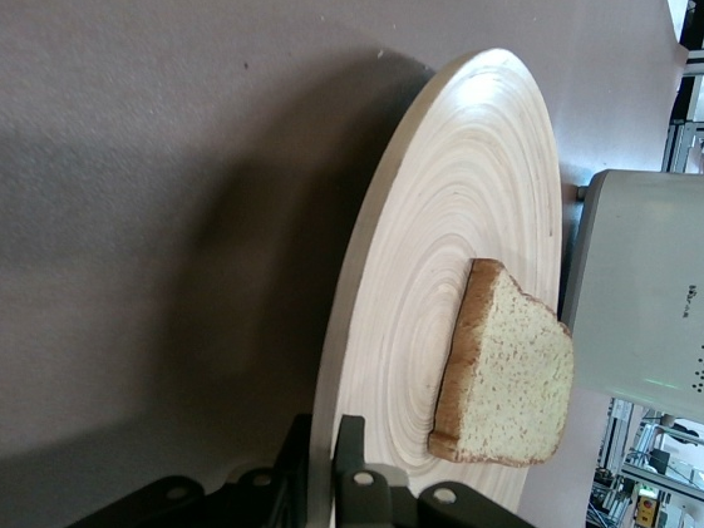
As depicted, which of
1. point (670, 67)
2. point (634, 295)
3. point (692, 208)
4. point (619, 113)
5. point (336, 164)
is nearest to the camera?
point (336, 164)

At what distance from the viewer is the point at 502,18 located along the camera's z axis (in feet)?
0.99

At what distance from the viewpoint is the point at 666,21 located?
79.5 cm

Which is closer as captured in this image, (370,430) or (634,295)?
(370,430)

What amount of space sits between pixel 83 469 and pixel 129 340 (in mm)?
38

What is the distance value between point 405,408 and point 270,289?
0.11 metres

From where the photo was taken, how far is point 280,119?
0.17m

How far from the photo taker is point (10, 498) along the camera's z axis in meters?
0.12

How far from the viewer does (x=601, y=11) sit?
478mm

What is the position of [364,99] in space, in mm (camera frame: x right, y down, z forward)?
(5, -69, 207)

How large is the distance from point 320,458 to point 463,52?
22.9 cm

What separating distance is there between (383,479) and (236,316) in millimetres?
78

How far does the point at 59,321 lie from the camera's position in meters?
0.12

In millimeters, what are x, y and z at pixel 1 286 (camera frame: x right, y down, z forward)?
(-81, 5, 112)

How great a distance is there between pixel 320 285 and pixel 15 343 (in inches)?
4.38

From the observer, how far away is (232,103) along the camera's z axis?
0.15 m

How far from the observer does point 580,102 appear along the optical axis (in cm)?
47.1

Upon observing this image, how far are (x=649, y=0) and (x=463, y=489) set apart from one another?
0.77 meters

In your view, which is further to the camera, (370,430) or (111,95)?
(370,430)

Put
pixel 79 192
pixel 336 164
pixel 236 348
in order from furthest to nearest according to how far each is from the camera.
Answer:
pixel 336 164, pixel 236 348, pixel 79 192

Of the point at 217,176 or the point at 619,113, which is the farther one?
the point at 619,113

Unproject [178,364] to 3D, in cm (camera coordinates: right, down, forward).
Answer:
(-5.5, 3.2, 15.4)

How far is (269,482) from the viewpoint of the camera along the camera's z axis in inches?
4.57
